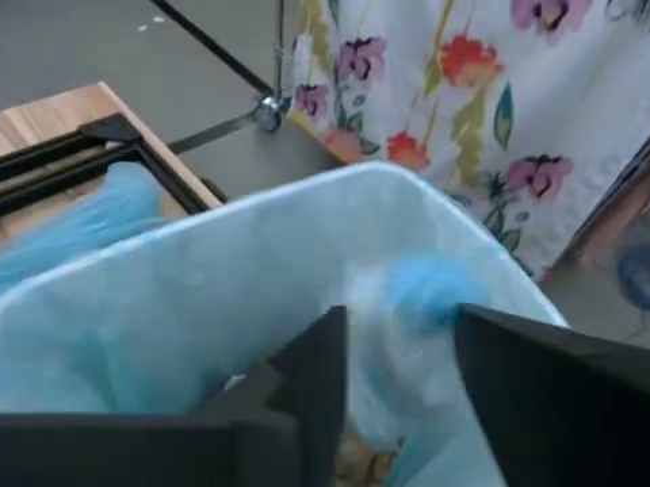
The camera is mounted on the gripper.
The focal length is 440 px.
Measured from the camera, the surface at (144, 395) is 0.241 m away.
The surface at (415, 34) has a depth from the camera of 1.107 m.
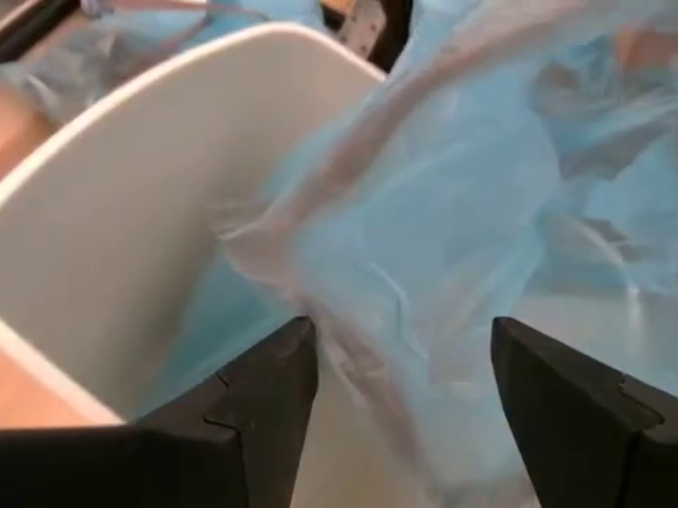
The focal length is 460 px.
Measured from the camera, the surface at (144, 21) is 0.453 m away.
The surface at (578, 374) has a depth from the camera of 0.071 m.
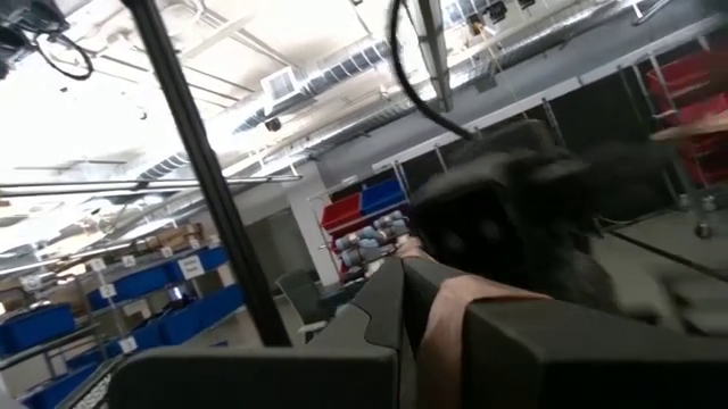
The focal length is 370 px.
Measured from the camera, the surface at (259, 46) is 3.279 m away.
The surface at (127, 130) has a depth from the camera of 3.587 m.
